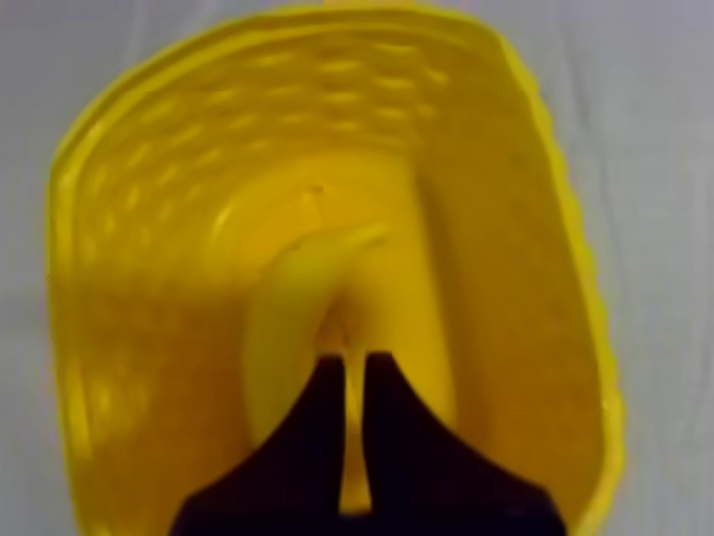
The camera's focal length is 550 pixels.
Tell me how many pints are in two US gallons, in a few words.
Sixteen US pints
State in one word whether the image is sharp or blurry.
Blurry
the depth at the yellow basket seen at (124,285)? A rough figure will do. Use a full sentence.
The camera is 225 mm from the yellow basket seen at (124,285).
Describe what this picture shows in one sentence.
A dark two-fingered gripper reaches into a yellow basket with a yellow banana-shaped object inside, set on a pale surface.
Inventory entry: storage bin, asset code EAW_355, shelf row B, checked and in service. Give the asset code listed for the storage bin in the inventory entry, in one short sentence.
The storage bin's asset code is EAW_355.
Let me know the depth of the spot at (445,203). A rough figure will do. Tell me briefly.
I'd estimate 268 mm.
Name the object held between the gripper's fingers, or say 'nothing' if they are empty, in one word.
Nothing
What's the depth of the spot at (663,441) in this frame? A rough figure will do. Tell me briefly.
It's roughly 254 mm from the lens.
